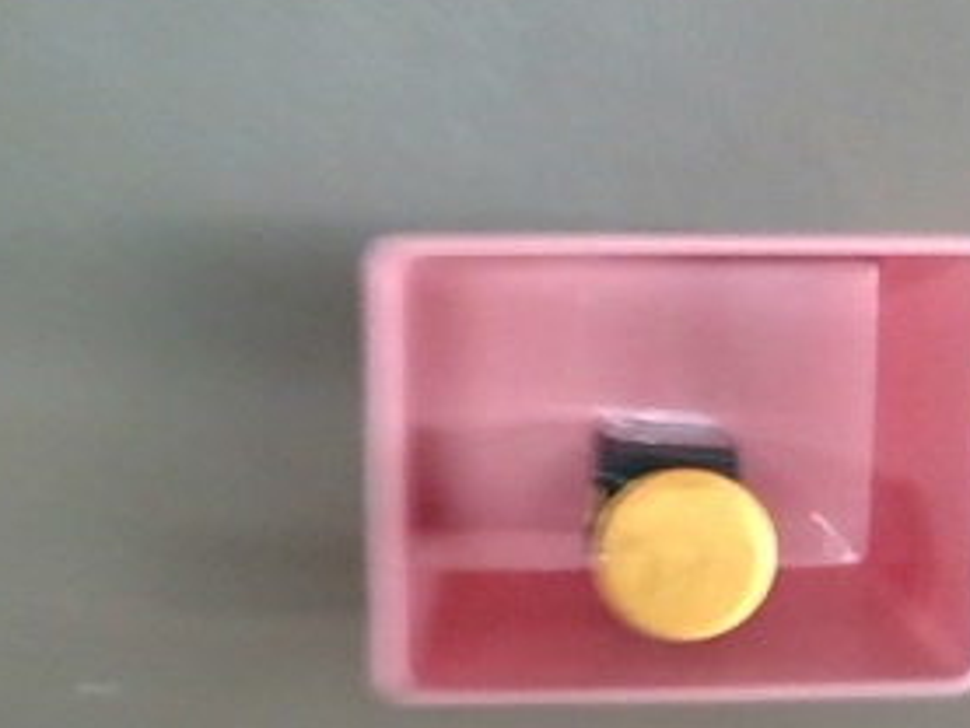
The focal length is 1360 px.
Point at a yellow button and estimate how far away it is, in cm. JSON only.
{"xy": [681, 540], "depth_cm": 30.1}
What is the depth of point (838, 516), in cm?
38.6
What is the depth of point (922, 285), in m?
0.347
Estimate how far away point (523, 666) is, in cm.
33.0
